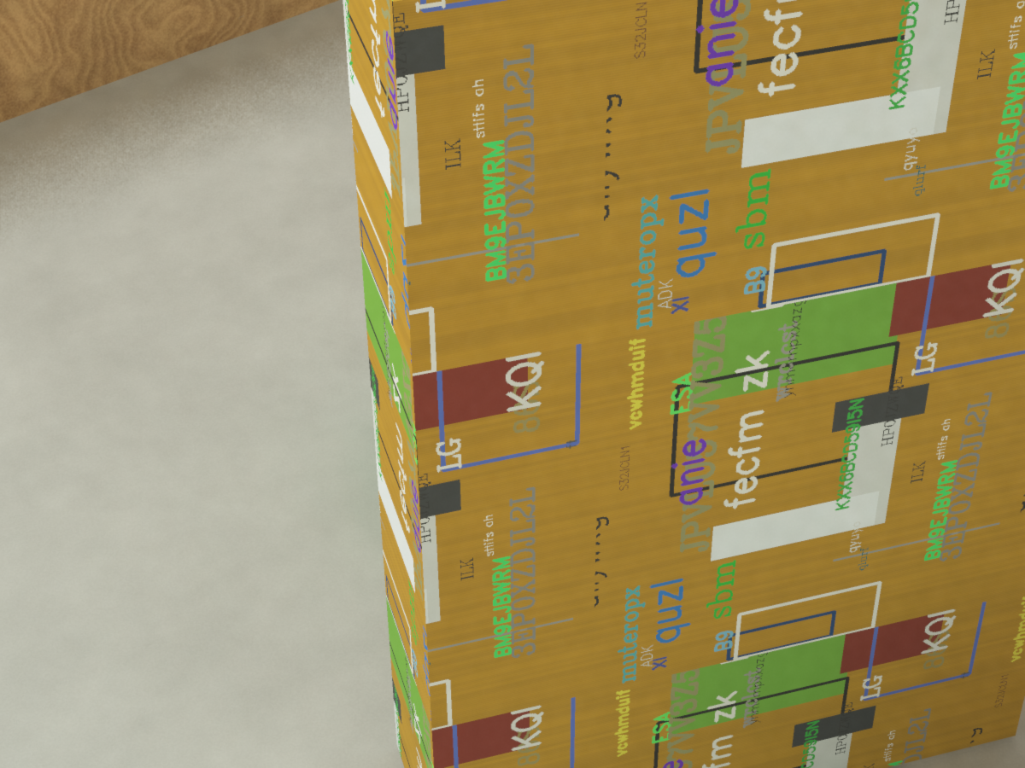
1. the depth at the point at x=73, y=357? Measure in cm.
81.6 cm, roughly.
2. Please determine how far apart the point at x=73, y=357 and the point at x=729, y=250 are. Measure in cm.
I get 40.7 cm.
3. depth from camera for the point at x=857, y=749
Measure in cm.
63.4 cm, roughly.
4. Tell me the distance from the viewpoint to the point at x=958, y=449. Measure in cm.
The camera is 55.7 cm from the point at x=958, y=449.
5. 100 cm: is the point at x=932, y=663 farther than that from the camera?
no
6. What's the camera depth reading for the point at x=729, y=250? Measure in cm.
About 48.6 cm from the camera.
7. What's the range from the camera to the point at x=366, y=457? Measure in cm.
Close to 76.6 cm.
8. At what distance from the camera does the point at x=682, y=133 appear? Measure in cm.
Depth: 45.9 cm.
